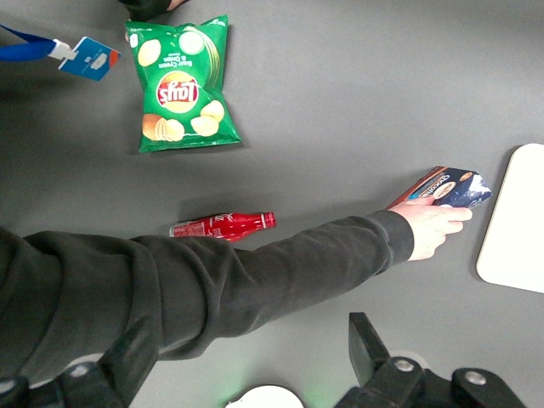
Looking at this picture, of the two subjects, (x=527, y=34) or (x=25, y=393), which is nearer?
(x=25, y=393)

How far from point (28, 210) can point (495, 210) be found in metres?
0.794

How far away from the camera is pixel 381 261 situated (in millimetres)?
387

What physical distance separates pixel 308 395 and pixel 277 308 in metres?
0.434

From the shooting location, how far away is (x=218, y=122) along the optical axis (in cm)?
50.6

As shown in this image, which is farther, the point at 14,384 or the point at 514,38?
the point at 514,38

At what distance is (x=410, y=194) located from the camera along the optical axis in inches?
20.04

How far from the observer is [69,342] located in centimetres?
21.4

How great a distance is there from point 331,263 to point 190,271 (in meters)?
0.150

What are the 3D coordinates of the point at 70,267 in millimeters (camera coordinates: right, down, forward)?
(-138, 40, 223)

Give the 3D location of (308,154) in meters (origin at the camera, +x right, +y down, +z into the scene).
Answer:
(0.056, -0.090, 0.546)

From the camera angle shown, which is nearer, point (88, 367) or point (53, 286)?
point (88, 367)

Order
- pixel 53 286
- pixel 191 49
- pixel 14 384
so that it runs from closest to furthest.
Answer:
pixel 14 384 → pixel 53 286 → pixel 191 49

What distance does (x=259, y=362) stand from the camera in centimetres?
64.4

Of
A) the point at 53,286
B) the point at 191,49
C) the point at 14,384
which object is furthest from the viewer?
the point at 191,49

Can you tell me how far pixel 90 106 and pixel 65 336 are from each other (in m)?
0.440

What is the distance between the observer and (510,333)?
0.601 meters

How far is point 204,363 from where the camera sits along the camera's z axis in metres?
0.648

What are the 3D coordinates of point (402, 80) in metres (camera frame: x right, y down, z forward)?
(0.203, -0.203, 0.519)

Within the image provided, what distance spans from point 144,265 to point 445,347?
590mm

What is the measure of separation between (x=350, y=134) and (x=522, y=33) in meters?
0.296

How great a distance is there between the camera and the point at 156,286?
9.92 inches

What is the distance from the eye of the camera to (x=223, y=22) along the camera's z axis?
493 millimetres
